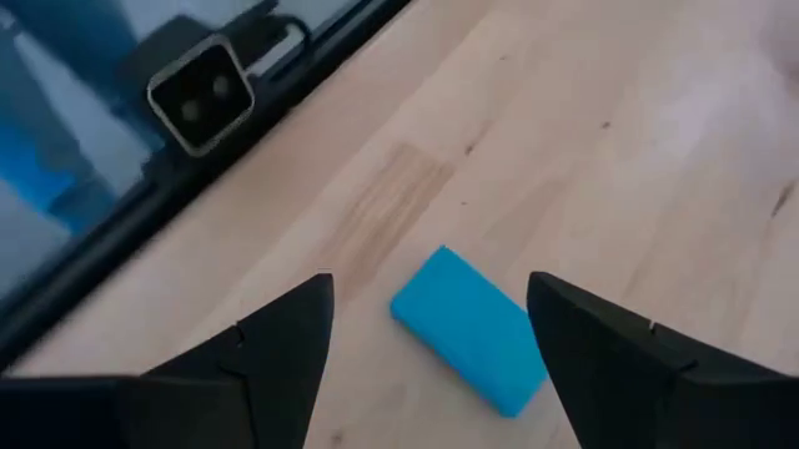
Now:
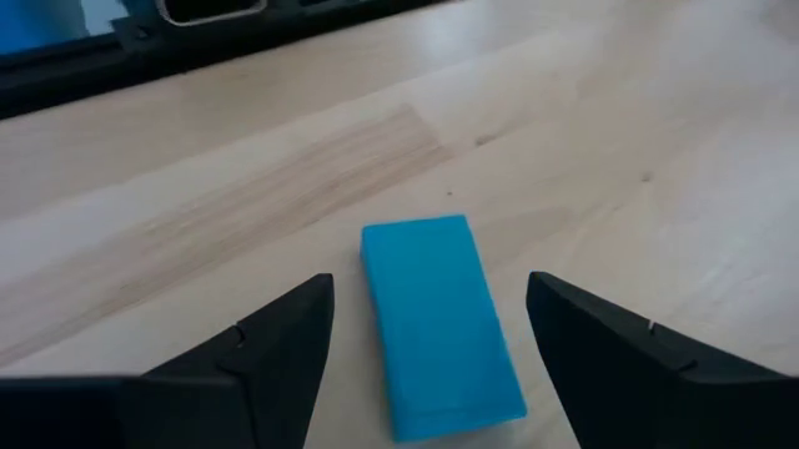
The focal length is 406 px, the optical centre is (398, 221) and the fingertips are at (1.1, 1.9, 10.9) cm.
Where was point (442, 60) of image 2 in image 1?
[409, 85]
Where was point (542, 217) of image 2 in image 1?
[536, 195]
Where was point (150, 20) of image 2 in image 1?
[175, 153]
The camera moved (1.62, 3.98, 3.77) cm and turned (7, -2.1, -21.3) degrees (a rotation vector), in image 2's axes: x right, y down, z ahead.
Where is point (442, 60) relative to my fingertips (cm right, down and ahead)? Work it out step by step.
In image 1: (409, 85)
Lens distortion: small
Corrected for the turn = (409, 85) rotated by (-7, 2.1, 21.3) degrees = (461, 152)
Parallax in y = 152 − 60 = 92 px
Pixels from centre = 152 − 221 = -69 px
Depth = (focal length × move down − pixels from centre × move ahead) ÷ parallax = (406 × 3.98 − (-69) × 3.77) ÷ 92 = (1615.88 − (-260.13)) ÷ 92 = 1876.01 ÷ 92 = 20.4 cm
Right of the camera = (x − centre x) × depth ÷ focal length = (442 − 398) × 20.4 ÷ 406 = 2.2 cm
Down from the camera = (y − centre y) × depth ÷ focal length = (60 − 221) × 20.4 ÷ 406 = -8.1 cm
Offset = (right, down, depth) − fingertips = (2.2, -8.1, 20.4) − (1.1, 1.9, 10.9) = (1.1, -10.0, 9.5) cm
Between the fingers? no
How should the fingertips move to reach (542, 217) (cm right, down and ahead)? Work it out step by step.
In image 1: (536, 195)
Lens distortion: small
Corrected for the turn = (536, 195) rotated by (-7, 2.1, 21.3) degrees = (544, 299)
Parallax in y = 299 − 217 = 82 px
Pixels from centre = 299 − 221 = 78 px
Depth = (focal length × move down − pixels from centre × move ahead) ÷ parallax = (406 × 3.98 − 78 × 3.77) ÷ 82 = (1615.88 − 294.06) ÷ 82 = 1321.82 ÷ 82 = 16.1 cm
Right of the camera = (x − centre x) × depth ÷ focal length = (542 − 398) × 16.1 ÷ 406 = 5.7 cm
Down from the camera = (y − centre y) × depth ÷ focal length = (217 − 221) × 16.1 ÷ 406 = -0.2 cm
Offset = (right, down, depth) − fingertips = (5.7, -0.2, 16.1) − (1.1, 1.9, 10.9) = (4.6, -2.1, 5.2) cm
Between the fingers? no
